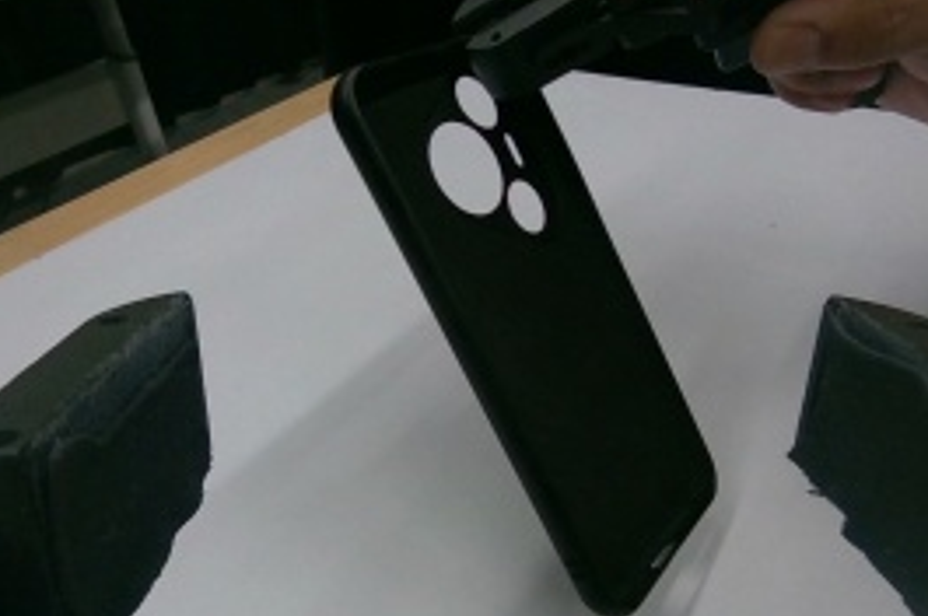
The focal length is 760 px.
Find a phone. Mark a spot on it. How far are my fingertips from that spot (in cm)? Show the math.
Where the fingertips would meet: at (484, 335), depth ≈ 10.8 cm
Phone: at (520, 274), depth ≈ 21.8 cm
Ahead = object depth − fingertip depth = 21.8 − 10.8 = 11.0 cm
Right of the fingertips ≈ 1.5 cm
Down from the fingertips ≈ -2.2 cm
Distance = √(ahead² + right² + down²) = √(11.0² + 1.5² + (-2.2)²) = 11.3 cm
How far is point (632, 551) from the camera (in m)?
0.22
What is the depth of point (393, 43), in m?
1.53
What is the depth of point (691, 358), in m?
0.33
